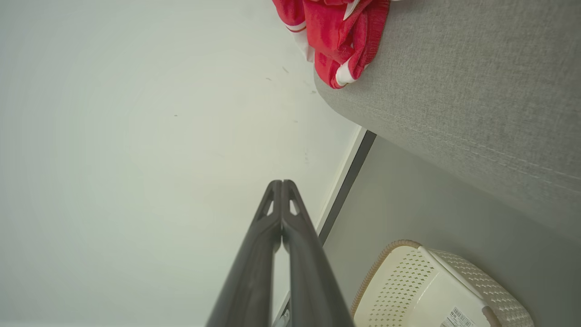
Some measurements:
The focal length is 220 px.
What's the distance from my viewpoint to the surface at (x=359, y=148)? Answer: 68.6 centimeters
how far the surface at (x=214, y=185) from the surface at (x=435, y=294) Answer: 62.9 centimeters
Which one is farther, camera-wise: the surface at (x=152, y=67) or the surface at (x=163, y=210)? Answer: the surface at (x=163, y=210)
